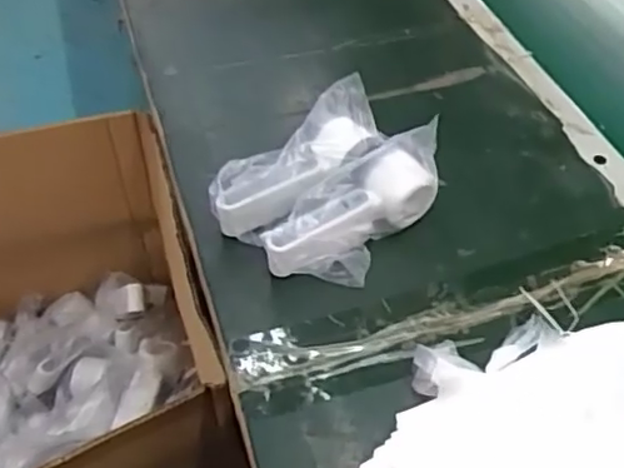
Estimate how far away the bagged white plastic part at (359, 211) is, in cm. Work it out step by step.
Edges: (271, 273), (438, 118)
True size: about 20.0 cm
Apparent size = sqrt((438 - 271)^2 + (273 - 118)^2) = 228 px
Focal length: about 710 px
Depth = focal length * true size / apparent size = 710 * 20.0 / 228 = 62.3 cm
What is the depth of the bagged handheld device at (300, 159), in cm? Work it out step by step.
Edges: (216, 218), (370, 105)
True size: about 17.3 cm
Apparent size = sqrt((370 - 216)^2 + (218 - 105)^2) = 191 px
Depth = focal length * true size / apparent size = 710 * 17.3 / 191 = 64.3 cm
